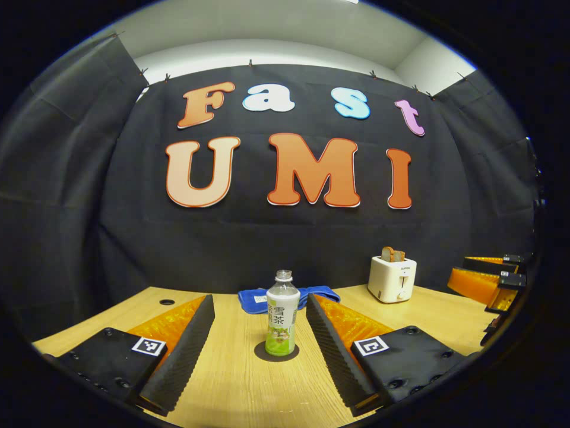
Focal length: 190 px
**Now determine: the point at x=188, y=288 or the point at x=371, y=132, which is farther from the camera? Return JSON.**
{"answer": "point at x=371, y=132"}

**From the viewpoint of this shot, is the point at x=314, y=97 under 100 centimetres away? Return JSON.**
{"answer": true}

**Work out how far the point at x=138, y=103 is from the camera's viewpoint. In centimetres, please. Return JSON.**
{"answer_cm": 49.4}

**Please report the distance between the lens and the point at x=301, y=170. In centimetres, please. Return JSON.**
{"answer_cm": 54.4}

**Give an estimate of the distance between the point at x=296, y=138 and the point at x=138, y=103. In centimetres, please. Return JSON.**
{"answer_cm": 70.8}

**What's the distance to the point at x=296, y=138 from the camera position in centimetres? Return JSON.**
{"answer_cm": 54.8}

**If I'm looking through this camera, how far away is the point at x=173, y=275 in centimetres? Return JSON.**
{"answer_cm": 48.1}

